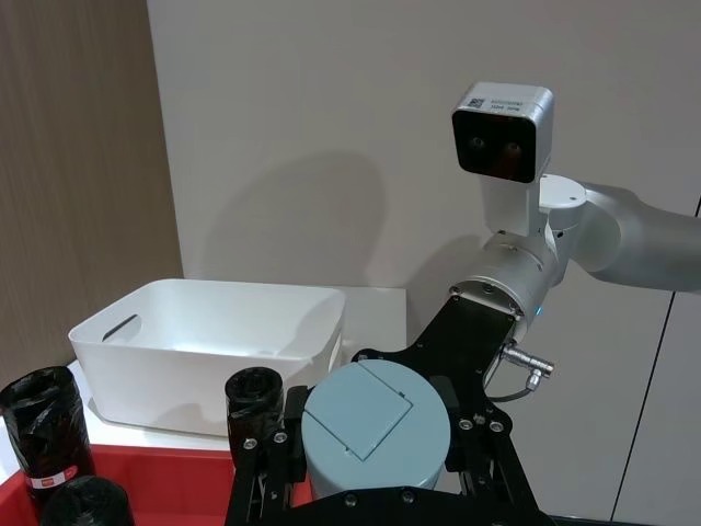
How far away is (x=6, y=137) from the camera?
0.520 m

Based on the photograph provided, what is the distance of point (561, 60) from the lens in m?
0.751

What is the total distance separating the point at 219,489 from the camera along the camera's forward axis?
37.3 cm

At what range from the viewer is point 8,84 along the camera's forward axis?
0.520 m

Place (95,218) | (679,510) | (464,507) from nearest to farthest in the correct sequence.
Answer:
(464,507), (95,218), (679,510)

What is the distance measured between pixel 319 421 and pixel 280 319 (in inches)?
19.77

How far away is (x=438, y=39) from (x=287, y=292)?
0.518 metres

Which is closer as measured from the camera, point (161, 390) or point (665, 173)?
point (161, 390)

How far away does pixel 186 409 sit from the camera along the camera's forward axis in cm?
47.4

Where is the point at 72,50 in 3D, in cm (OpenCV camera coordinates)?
(-40.4, -29.9, 61.8)

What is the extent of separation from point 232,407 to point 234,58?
0.712 meters

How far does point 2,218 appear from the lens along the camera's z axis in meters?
0.519

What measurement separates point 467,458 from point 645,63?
85.5cm

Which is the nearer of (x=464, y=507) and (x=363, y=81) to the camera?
(x=464, y=507)

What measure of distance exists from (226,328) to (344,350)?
185mm

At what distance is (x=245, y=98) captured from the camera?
0.827 metres

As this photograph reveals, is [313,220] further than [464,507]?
Yes

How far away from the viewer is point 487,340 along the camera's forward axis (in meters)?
0.250

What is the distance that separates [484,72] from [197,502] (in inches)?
30.36

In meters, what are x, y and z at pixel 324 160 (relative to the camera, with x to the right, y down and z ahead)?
(-0.054, -0.190, 0.847)

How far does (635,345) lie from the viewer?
904 mm

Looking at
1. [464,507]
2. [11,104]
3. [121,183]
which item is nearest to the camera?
[464,507]

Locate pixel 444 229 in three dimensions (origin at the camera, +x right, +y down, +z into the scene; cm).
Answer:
(18.4, -5.6, 86.5)
